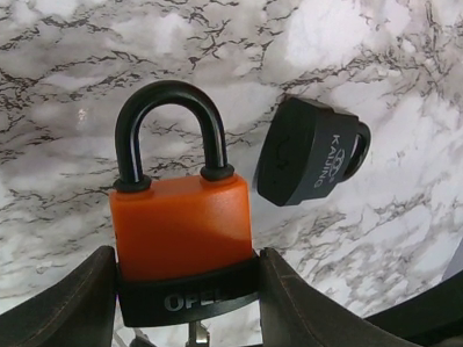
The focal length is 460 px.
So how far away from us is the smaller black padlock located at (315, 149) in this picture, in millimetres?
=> 230 mm
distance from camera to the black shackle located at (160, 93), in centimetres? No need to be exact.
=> 12 cm
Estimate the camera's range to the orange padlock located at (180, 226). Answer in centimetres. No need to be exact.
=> 13 cm
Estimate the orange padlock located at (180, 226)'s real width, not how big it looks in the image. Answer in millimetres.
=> 35 mm
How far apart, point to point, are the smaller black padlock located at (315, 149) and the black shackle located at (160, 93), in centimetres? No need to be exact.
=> 13 cm
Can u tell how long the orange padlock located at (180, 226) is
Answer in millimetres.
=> 58 mm
